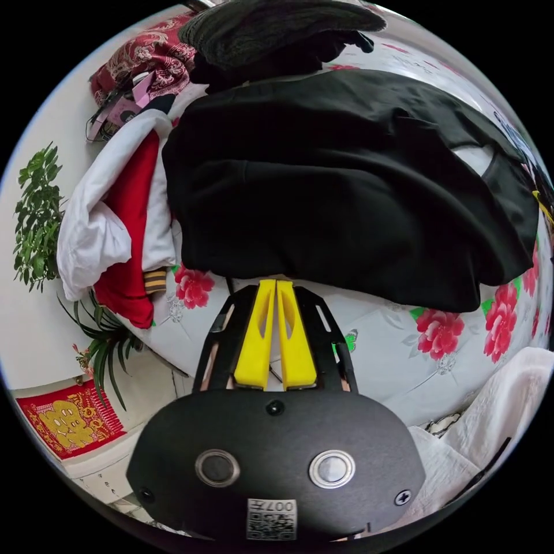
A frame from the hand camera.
- Calculate the distance from the surface at (x=403, y=300) to the surface at (x=334, y=303).
(a) 47 mm (b) 80 mm (c) 28 mm (d) 16 mm
- b
- Which is at a greater distance from the camera, the surface at (x=369, y=314) or the surface at (x=205, y=301)?
(a) the surface at (x=205, y=301) (b) the surface at (x=369, y=314)
- a
- Work out how far the surface at (x=392, y=339) is from the camera's viewpoint.
(a) 284 mm (b) 82 mm (c) 153 mm (d) 530 mm
- c
- What distance separates the surface at (x=395, y=311) from the camera?
(a) 74 mm (b) 36 mm (c) 17 mm (d) 154 mm
- d
- How far away does the surface at (x=403, y=300) sit from the point where this was shot?
(a) 147 mm (b) 68 mm
- a
- Can you estimate how far the surface at (x=311, y=394) is from the surface at (x=205, y=301)?
(a) 205 mm (b) 364 mm
- a
- How far apart are the surface at (x=395, y=311) and the surface at (x=369, y=314) in real space, point to point?
(a) 18 mm (b) 32 mm
- b
